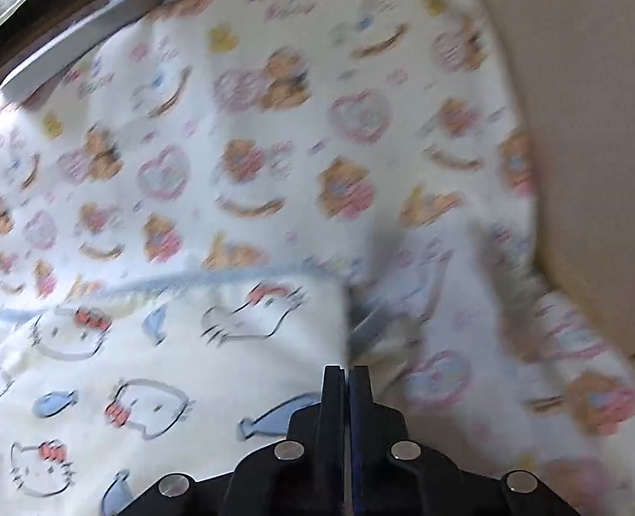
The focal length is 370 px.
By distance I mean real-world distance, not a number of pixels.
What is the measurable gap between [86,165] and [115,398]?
0.156 metres

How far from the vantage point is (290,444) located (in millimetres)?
79

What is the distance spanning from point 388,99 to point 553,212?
0.111 m

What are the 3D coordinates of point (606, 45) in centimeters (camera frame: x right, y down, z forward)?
(9.8, -7.7, 8.4)

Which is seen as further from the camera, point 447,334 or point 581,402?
point 447,334

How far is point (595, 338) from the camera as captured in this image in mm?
131

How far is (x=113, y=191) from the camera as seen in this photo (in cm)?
22.2

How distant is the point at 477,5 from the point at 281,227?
0.162 meters

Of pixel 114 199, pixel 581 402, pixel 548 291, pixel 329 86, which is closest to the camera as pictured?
pixel 581 402

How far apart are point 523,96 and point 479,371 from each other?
0.131m

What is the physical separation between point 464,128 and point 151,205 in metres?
0.199

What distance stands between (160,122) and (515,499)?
0.239m

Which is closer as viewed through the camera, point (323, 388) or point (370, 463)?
point (370, 463)

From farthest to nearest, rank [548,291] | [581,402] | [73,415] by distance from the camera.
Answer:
[548,291] → [73,415] → [581,402]

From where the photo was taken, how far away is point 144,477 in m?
0.115

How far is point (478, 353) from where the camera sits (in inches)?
5.53

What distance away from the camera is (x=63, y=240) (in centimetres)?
24.3

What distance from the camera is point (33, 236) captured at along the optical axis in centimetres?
24.0

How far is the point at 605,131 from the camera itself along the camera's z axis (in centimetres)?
10.3

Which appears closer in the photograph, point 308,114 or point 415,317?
point 415,317

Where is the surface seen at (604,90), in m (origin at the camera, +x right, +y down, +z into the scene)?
(0.102, -0.063, 0.095)

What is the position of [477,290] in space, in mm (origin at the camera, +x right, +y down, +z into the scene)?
(67, 13, 145)

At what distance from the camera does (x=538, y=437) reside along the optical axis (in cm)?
10.2
